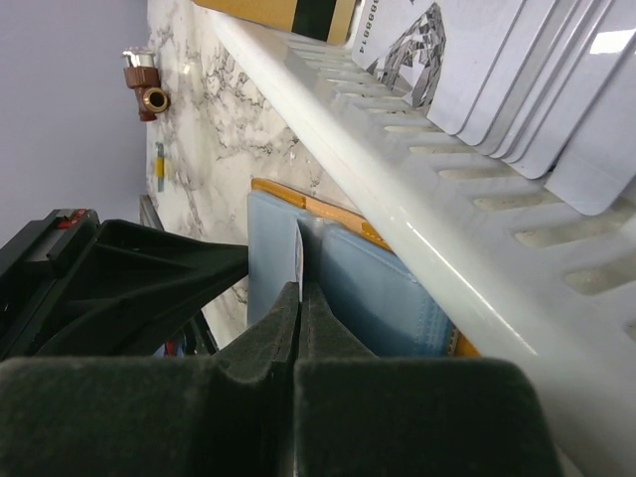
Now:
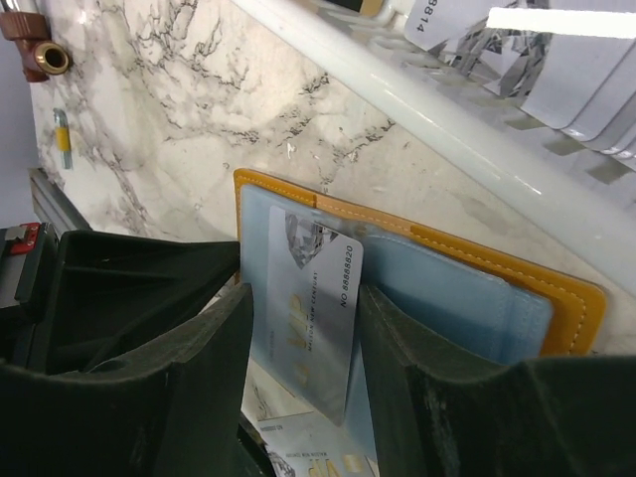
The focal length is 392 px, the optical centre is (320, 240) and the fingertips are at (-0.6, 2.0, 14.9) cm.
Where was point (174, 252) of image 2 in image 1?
[197, 249]
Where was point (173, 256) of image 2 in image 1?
[195, 252]
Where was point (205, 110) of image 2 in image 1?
[241, 130]
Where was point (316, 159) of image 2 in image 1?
[308, 164]
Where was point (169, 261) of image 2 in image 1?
[190, 255]
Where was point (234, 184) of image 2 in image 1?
[250, 192]
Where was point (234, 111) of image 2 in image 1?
[258, 128]
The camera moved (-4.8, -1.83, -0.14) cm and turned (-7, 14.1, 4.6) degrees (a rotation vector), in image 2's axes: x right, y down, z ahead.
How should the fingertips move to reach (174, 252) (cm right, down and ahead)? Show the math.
In image 1: (197, 249)
Lens distortion: small
With the camera's turn undone = (197, 249) rotated by (7, -14.1, -4.6) degrees = (78, 214)
Parallax in x = 78 − 174 = -96 px
Pixels from centre = 78 − 320 = -242 px
Depth = (focal length × move right − pixels from centre × move ahead) / parallax = (392 × (-4.8) − (-242) × (-0.14)) / (-96) = (-1881.6 − 33.88) / (-96) = -1915.48 / (-96) = 20.0 cm
Right of the camera = (x − centre x) × depth / focal length = (174 − 320) × 20.0 / 392 = -7.4 cm
Down from the camera = (y − centre y) × depth / focal length = (252 − 240) × 20.0 / 392 = 0.6 cm
From the fingertips = (right, down, depth) − fingertips = (-7.4, 0.6, 20.0) − (-0.6, 2.0, 14.9) = (-6.8, -1.4, 5.1) cm
Between the fingers? no
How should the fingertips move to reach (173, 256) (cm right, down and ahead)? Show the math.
In image 1: (195, 252)
Lens distortion: small
With the camera's turn undone = (195, 252) rotated by (7, -14.1, -4.6) degrees = (76, 218)
Parallax in x = 76 − 173 = -97 px
Pixels from centre = 76 − 320 = -244 px
Depth = (focal length × move right − pixels from centre × move ahead) / parallax = (392 × (-4.8) − (-244) × (-0.14)) / (-97) = (-1881.6 − 34.16) / (-97) = -1915.76 / (-97) = 19.8 cm
Right of the camera = (x − centre x) × depth / focal length = (173 − 320) × 19.8 / 392 = -7.4 cm
Down from the camera = (y − centre y) × depth / focal length = (256 − 240) × 19.8 / 392 = 0.8 cm
From the fingertips = (right, down, depth) − fingertips = (-7.4, 0.8, 19.8) − (-0.6, 2.0, 14.9) = (-6.8, -1.2, 4.9) cm
Between the fingers? no
